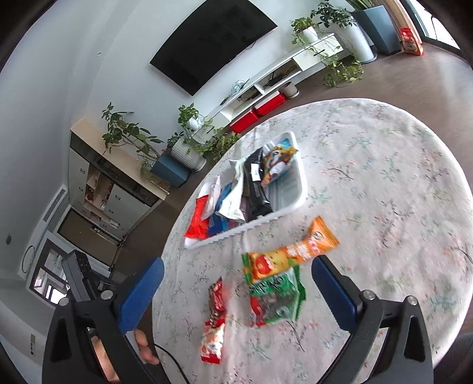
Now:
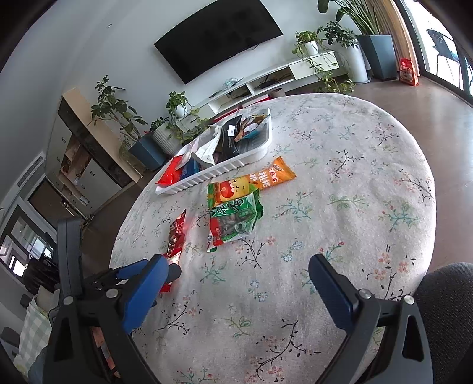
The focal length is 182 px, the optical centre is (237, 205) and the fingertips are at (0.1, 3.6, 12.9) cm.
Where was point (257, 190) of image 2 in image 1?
[298, 265]
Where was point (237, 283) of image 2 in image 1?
[282, 362]
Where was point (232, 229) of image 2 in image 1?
[274, 313]
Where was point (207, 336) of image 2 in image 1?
out of view
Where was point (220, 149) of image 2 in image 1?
[247, 194]
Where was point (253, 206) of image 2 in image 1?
[294, 285]
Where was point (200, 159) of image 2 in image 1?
[227, 216]
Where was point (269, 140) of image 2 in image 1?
[302, 191]
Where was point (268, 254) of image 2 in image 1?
[311, 338]
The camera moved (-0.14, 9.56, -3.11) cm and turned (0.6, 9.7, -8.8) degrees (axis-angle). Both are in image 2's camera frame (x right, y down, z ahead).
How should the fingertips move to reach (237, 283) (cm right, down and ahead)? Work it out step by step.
In image 1: (282, 362)
Lens distortion: too large to triangulate
Estimated depth ≈ 16.7 cm
Right of the camera ≈ 0.0 cm
Down from the camera ≈ 7.7 cm
Offset = (right, down, depth) − fingertips = (0.0, 7.7, 16.7) − (0.1, 3.6, 12.9) = (-0.1, 4.1, 3.8) cm
Between the fingers? no
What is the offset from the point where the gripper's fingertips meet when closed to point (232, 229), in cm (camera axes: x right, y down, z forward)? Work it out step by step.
In image 1: (274, 313)
Lens distortion: too large to triangulate
Estimated depth ≈ 20.6 cm
Right of the camera = (x − centre x) × depth / focal length = (232 − 237) × 20.6 / 182 = -0.6 cm
Down from the camera = (y − centre y) × depth / focal length = (229 − 205) × 20.6 / 182 = 2.7 cm
Offset = (right, down, depth) − fingertips = (-0.6, 2.7, 20.6) − (0.1, 3.6, 12.9) = (-0.7, -0.9, 7.7) cm
Between the fingers? no
